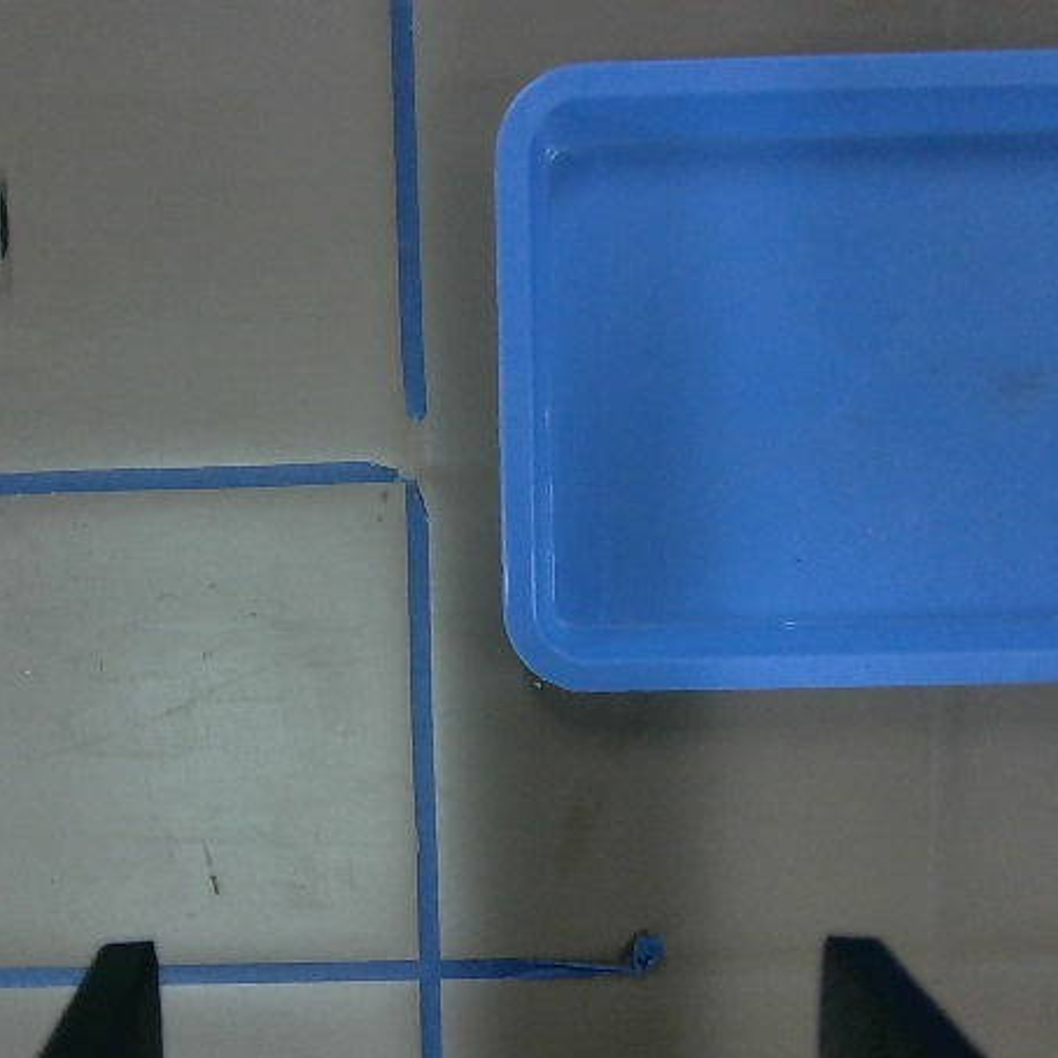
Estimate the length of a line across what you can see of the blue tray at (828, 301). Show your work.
Physical size ≈ 26.1 cm
Edges: (822, 60), (833, 684)
Apparent size = √((833 - 822)² + (684 - 60)²) = 624 px
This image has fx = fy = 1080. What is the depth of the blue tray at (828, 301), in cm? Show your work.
Distance = focal length · physical size / apparent size = 1080 · 26.1 / 624 = 45.2 cm
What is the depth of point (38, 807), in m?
0.520
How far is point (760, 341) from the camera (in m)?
0.488
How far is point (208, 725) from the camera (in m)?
0.514
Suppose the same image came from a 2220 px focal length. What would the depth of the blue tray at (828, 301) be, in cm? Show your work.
Distance = focal length · physical size / apparent size = 2220 · 26.1 / 624 = 92.9 cm
